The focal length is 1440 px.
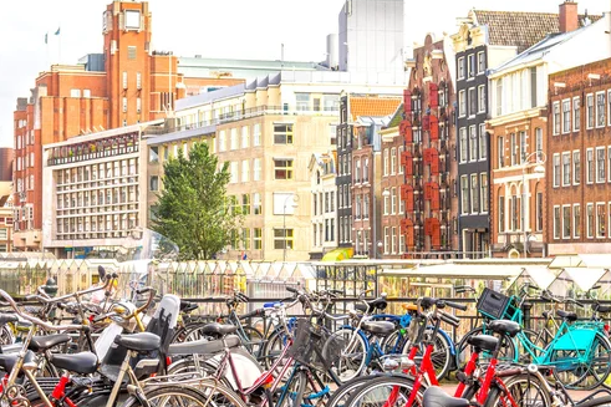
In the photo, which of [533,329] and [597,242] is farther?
[597,242]

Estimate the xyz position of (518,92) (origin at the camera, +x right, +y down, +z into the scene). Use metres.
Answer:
(10.14, -5.28, 68.51)

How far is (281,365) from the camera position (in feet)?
36.0

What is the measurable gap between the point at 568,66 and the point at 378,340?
170ft

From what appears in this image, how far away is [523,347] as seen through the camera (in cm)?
1758

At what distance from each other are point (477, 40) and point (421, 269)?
39109 millimetres

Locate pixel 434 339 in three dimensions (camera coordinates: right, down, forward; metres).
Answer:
(1.38, 1.44, 15.30)

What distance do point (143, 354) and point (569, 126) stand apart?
181 ft

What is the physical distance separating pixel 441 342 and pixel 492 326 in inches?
208

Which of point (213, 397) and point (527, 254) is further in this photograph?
point (527, 254)

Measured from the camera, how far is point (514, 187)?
225ft

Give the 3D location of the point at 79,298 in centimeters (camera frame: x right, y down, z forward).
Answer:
(-209, 87, 1333)

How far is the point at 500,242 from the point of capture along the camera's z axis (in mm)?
69348

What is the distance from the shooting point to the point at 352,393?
387 inches

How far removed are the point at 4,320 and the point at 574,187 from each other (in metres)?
54.0

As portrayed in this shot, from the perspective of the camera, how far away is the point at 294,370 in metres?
10.9

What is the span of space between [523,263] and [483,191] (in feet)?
110

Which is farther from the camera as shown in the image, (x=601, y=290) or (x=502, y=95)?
(x=502, y=95)

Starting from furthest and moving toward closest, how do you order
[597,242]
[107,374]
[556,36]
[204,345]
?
[556,36] → [597,242] → [204,345] → [107,374]

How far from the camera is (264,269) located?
48318mm

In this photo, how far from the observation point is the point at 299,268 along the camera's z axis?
43.7m

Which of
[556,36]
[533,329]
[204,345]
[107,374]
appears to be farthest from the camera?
[556,36]

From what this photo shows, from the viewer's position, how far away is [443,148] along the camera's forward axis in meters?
76.9
